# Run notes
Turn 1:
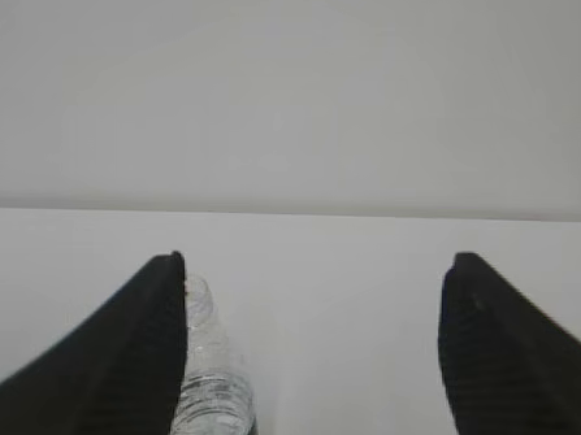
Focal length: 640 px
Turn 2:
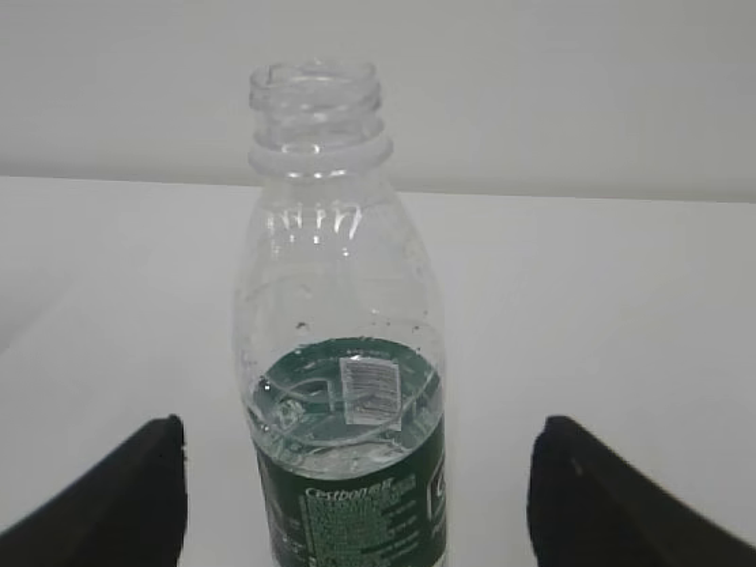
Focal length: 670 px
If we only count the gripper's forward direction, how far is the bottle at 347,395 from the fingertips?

Approximately 52 millimeters.

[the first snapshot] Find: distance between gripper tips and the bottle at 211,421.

Approximately 260 millimeters.

